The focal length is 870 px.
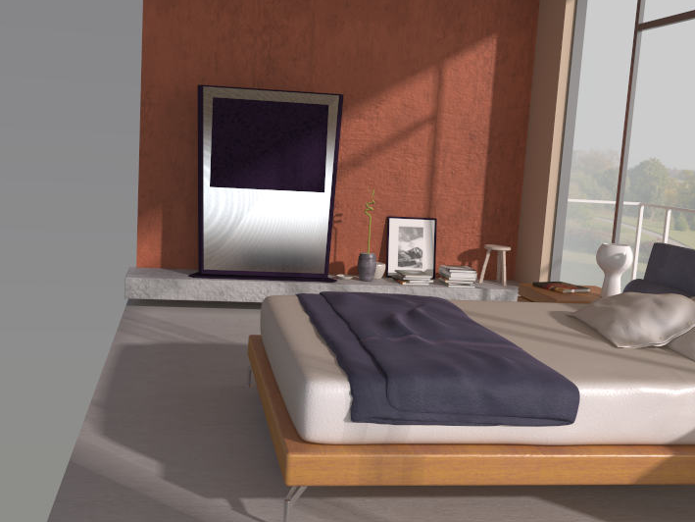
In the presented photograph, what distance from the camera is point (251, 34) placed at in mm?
7501

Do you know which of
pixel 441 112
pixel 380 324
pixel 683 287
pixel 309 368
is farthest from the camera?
pixel 441 112

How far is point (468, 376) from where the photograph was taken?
327cm

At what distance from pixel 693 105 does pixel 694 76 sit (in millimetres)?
741

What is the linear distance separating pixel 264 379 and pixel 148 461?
0.66 metres

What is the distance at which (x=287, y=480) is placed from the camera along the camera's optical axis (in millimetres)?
3141

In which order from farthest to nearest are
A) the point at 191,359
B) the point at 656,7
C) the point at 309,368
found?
the point at 656,7, the point at 191,359, the point at 309,368

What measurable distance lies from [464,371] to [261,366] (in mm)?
1350

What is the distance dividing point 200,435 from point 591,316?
205 centimetres

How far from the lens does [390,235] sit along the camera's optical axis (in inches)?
312

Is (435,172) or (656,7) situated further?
(656,7)

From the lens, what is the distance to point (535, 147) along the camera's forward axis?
7.88 m

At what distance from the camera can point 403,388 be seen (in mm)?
3215

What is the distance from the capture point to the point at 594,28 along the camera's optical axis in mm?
23754

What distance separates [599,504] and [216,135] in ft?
15.1

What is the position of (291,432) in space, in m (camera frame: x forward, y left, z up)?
(3.36, 0.22, -0.66)

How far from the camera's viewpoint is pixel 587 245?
79.8ft

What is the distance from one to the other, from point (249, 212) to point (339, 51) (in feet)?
5.46

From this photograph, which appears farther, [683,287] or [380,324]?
[683,287]

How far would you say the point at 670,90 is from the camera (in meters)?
23.0

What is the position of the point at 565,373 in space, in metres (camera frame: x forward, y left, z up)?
(3.51, -0.87, -0.45)

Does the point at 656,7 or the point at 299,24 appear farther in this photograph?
the point at 656,7

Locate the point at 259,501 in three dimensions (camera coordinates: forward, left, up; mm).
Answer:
(3431, 351, -958)
